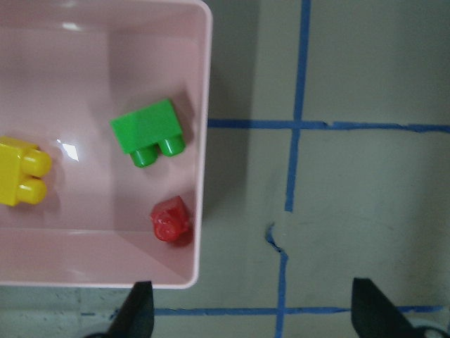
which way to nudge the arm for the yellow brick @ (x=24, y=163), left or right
left
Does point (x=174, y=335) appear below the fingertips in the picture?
yes
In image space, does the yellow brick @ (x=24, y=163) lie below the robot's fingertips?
no
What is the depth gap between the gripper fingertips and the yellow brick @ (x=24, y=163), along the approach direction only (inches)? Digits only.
7.0
